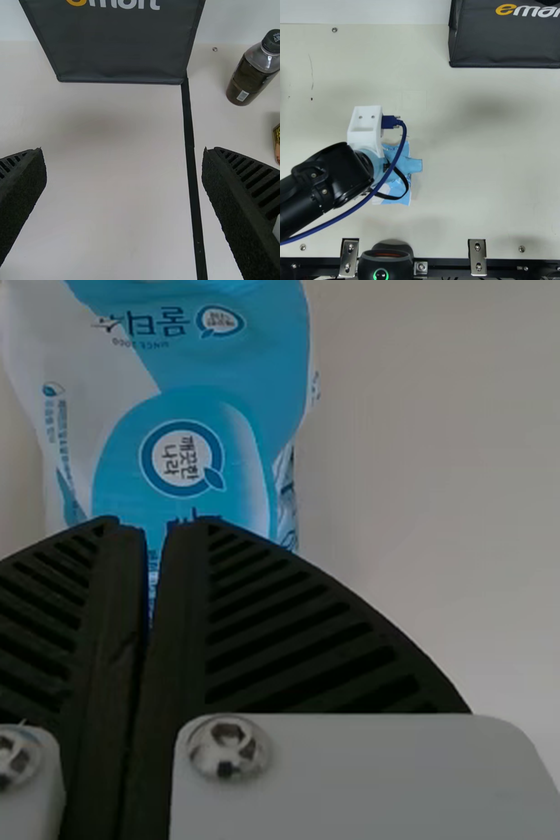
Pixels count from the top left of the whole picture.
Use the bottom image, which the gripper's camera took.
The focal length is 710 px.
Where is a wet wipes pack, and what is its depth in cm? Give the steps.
Pixel: (169, 398)
Endpoints: (35, 431), (303, 415)
Apparent size = √((303 - 35)² + (431 - 415)²) = 268 px
Actual size ≈ 6.6 cm
Depth = focal length · actual size / apparent size = 710 · 6.6 / 268 = 17.5 cm
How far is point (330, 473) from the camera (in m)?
0.23
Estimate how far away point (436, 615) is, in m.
0.24
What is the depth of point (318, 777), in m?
0.06
